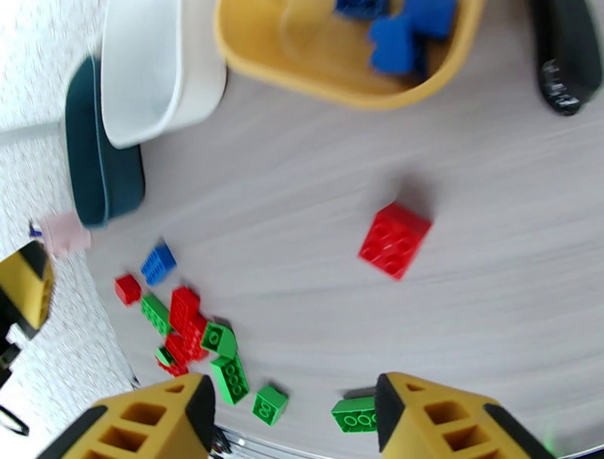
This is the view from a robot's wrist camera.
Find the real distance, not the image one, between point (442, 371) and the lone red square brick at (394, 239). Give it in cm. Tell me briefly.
Roughly 13.1 cm in a straight line.
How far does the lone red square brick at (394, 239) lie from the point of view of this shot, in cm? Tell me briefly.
That's 17.7 cm.
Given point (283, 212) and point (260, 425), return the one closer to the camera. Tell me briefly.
It's point (283, 212).
